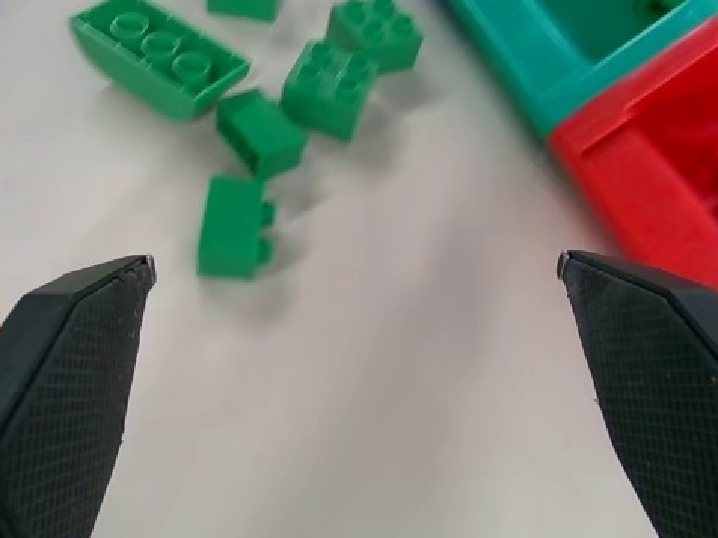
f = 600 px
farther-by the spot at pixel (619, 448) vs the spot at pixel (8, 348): 25 millimeters.
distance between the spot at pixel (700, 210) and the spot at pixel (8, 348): 200 millimeters.
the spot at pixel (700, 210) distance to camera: 195 millimeters.
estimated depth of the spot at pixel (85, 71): 224 millimeters.
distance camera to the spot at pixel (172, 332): 176 millimeters.
